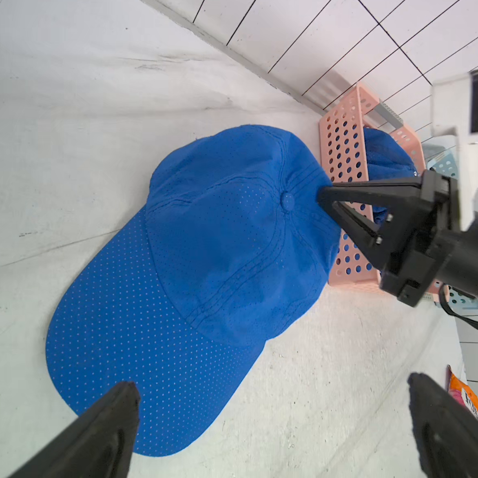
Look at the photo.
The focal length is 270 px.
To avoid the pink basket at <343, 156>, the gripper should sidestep left.
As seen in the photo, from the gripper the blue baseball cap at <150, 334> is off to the left.
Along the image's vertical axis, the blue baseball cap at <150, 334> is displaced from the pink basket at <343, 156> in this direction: down.
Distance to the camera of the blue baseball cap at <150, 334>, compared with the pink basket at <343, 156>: closer.
